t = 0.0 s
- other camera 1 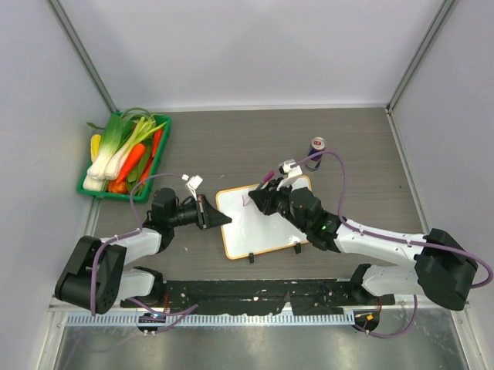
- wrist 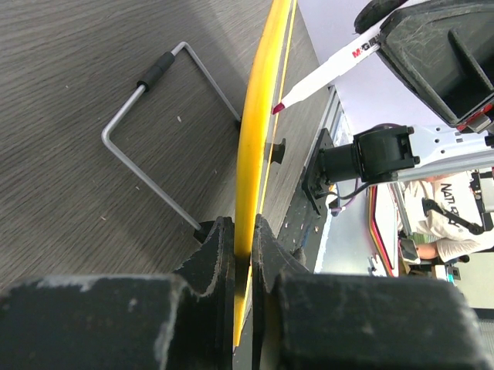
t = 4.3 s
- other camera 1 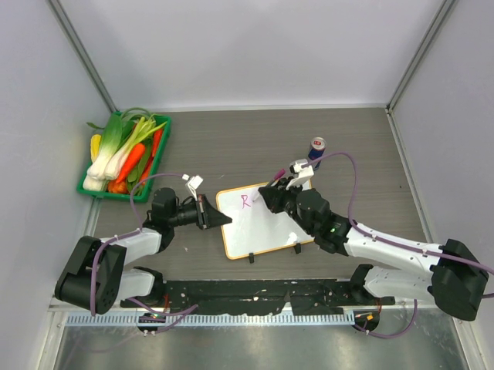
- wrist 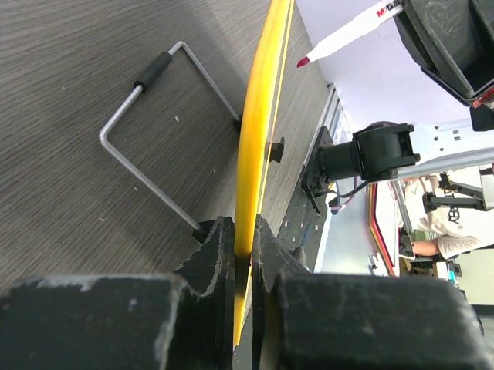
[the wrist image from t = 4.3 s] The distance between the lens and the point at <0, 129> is 0.16 meters.
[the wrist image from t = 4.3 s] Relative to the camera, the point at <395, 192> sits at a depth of 1.14 meters.
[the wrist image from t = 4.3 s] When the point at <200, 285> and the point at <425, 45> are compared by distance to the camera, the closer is the point at <200, 285>.
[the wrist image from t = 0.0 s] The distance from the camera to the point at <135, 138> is 0.22 meters.
